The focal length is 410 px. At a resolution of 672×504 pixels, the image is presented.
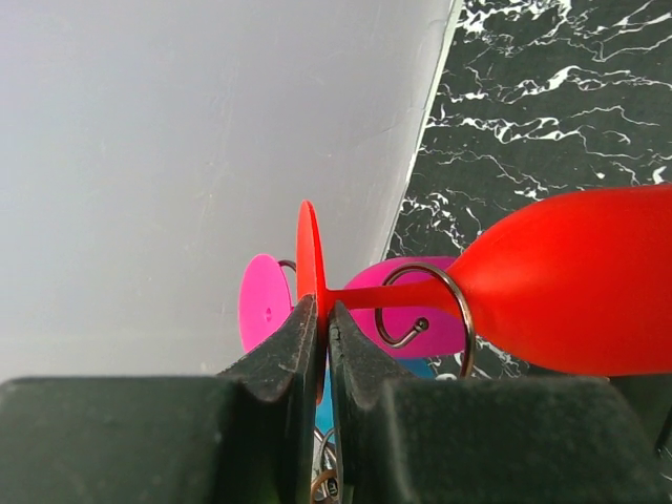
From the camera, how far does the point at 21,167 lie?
16.37 inches

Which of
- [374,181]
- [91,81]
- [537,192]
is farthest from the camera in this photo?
[374,181]

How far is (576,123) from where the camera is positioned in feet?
1.41

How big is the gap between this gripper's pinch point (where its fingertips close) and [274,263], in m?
0.10

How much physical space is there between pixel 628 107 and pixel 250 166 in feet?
1.36

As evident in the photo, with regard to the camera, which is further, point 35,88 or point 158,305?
point 158,305

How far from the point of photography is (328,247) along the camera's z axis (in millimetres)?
636

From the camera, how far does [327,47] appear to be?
0.53 m

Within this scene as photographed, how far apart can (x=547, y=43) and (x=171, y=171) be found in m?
0.46

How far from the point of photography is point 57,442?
1.20 inches

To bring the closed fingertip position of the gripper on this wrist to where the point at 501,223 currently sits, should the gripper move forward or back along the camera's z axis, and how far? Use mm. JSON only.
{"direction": "forward", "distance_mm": 20}

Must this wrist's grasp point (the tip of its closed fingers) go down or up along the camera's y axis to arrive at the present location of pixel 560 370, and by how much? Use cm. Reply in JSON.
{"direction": "down", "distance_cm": 2.7}

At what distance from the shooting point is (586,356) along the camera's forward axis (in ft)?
0.50

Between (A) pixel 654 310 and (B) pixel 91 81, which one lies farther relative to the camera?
(B) pixel 91 81

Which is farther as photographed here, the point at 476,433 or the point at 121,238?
the point at 121,238

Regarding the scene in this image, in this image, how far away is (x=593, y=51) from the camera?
42.0 cm

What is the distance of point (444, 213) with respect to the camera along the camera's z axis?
56.8cm

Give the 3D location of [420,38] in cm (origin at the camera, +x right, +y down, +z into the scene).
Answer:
(13.2, -31.0, 58.5)

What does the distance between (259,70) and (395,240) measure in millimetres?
312

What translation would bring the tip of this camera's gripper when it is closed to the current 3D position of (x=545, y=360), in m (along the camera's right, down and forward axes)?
(0.086, 0.022, 0.009)

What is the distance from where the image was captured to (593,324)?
14.5cm

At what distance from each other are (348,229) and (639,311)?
50.9 cm

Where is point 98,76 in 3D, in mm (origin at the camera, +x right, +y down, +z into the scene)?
(-237, -184, 420)

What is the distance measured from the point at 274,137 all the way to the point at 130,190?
187 mm

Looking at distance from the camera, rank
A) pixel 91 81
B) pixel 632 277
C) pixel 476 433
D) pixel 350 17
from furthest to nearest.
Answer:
pixel 350 17 → pixel 91 81 → pixel 632 277 → pixel 476 433

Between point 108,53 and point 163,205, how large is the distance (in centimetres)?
16.9

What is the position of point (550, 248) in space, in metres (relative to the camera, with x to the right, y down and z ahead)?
(0.080, -0.002, 0.148)
